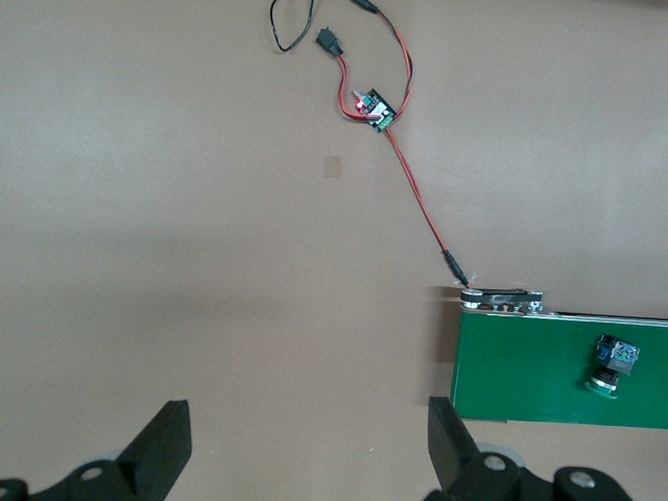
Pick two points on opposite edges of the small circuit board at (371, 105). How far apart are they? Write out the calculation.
Physical span ≈ 6.1 cm
Opposite edges: (358, 91), (388, 124)
Apparent span = sqrt((388 - 358)^2 + (124 - 91)^2) = 45 px
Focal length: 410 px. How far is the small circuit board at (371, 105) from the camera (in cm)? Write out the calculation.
Depth = focal length * physical span / apparent span = 410 * 6.1 / 45 = 55.6 cm
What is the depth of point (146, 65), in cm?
53.9
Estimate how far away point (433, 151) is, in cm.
56.4
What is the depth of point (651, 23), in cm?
54.2
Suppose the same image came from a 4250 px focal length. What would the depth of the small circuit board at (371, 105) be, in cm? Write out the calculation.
Depth = focal length * physical span / apparent span = 4250 * 6.1 / 45 = 576.1 cm
